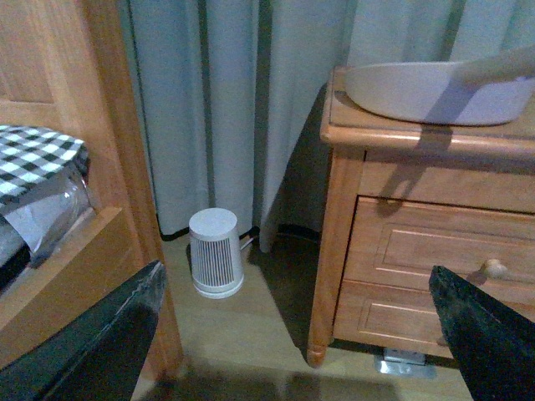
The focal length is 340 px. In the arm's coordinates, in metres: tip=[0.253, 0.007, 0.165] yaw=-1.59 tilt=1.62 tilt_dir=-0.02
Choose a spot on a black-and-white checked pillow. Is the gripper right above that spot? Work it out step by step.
Black-and-white checked pillow: at (38, 155)
Where the gripper would land: below the image
Gap right in the image: about -0.230 m
Gap up in the image: about 0.229 m
Image right, in the arm's axes = (cos(yaw), sin(yaw)) = (cos(-1.59), sin(-1.59)) = (-0.019, -1.000)
Image up, in the arm's axes = (-sin(yaw), cos(yaw)) = (1.000, -0.019)
Move = gap right * image right + gap up * image up = -0.230 * (-0.019, -1.000) + 0.229 * (1.000, -0.019) = (0.233, 0.226) m
New position = tip + move = (0.253, 0.007) + (0.233, 0.226) = (0.486, 0.233) m
Distance to move = sqrt(0.233^2 + 0.226^2) = 0.325 m
Lined up (within 0.02 m)? 0.325 >= 0.02, so no
